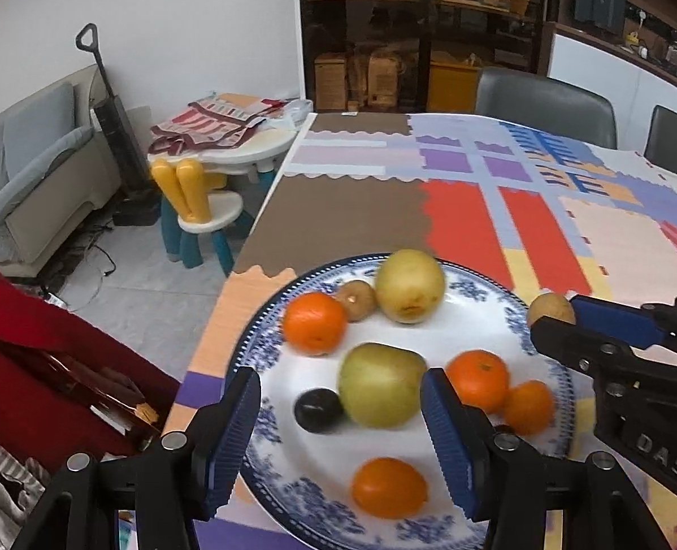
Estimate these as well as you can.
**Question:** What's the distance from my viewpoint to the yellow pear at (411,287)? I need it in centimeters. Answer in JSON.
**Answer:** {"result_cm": 21.0}

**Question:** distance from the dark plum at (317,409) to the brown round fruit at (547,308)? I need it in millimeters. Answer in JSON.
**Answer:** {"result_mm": 127}

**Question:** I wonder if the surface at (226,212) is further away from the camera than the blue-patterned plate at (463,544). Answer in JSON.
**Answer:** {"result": true}

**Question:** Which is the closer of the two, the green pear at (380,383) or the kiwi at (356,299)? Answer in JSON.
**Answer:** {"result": "green pear"}

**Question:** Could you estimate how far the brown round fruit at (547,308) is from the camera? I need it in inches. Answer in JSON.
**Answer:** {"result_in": 5.8}

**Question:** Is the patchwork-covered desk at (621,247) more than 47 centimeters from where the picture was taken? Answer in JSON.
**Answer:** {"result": false}

